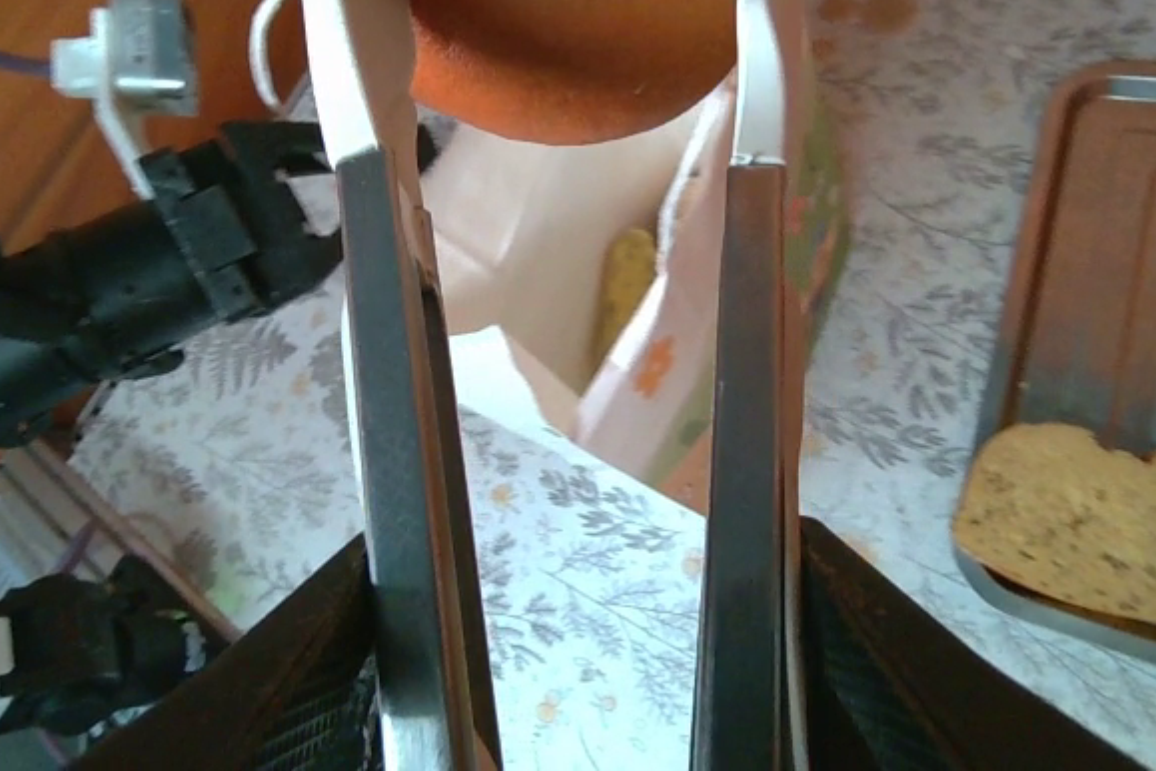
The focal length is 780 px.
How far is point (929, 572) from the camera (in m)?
0.44
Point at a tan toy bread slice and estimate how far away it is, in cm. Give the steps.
Location: (1081, 522)
Endpoints: (1067, 603), (1109, 453)
Apparent size = √((1109 - 1067)² + (603 - 453)²) = 156 px
Real size ≈ 8.1 cm
Depth = focal length · real size / apparent size = 780 · 8.1 / 156 = 40.5 cm
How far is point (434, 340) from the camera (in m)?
0.09
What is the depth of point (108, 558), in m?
0.66
